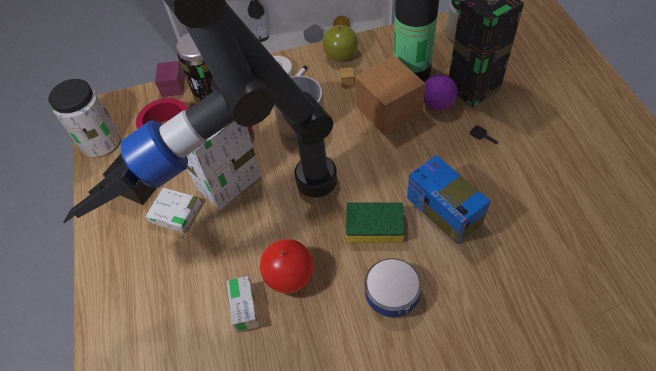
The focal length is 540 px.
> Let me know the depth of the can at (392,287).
80.5cm
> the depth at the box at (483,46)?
92.0cm
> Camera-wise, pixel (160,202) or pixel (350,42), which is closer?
pixel (160,202)
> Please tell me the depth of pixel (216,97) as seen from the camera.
64.7cm
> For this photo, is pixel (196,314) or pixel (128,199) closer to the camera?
pixel (196,314)
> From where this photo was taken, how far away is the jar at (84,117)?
94.6cm
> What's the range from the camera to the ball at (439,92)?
98.9cm
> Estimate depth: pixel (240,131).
86.4cm
